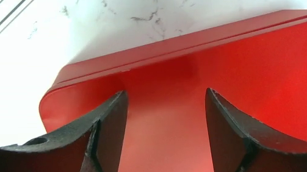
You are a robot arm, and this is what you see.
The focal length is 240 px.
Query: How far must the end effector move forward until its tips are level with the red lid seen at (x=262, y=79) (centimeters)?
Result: 2.7 centimeters
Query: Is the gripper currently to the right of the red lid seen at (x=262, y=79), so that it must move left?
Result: no
